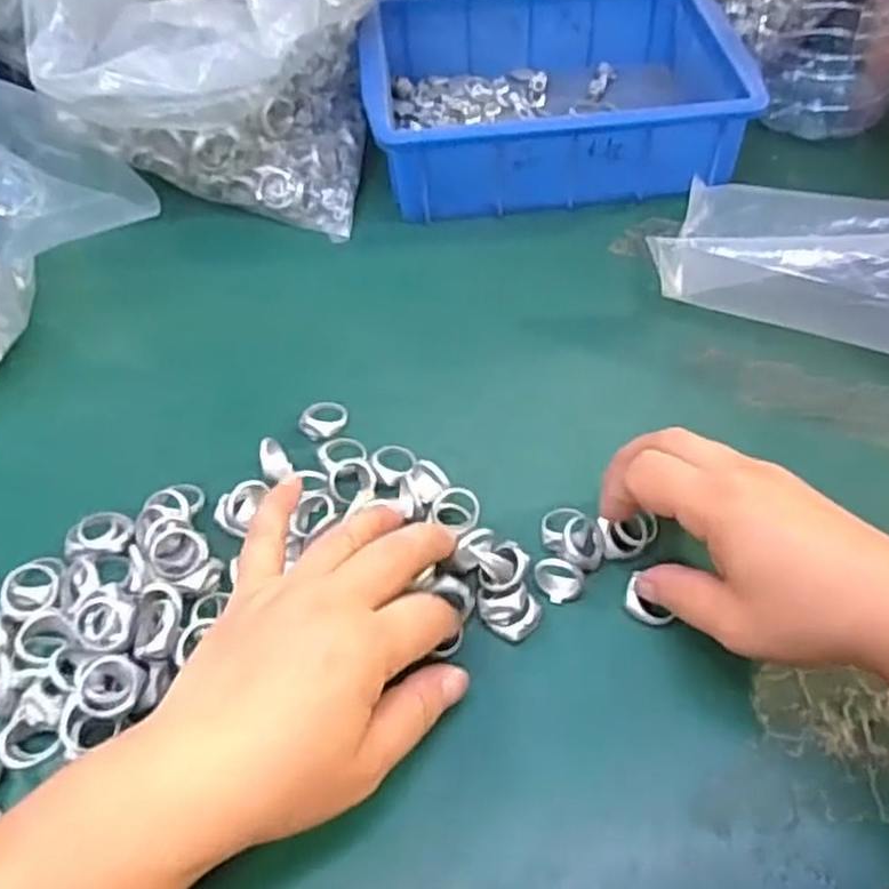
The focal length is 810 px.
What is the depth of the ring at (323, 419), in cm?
42.2
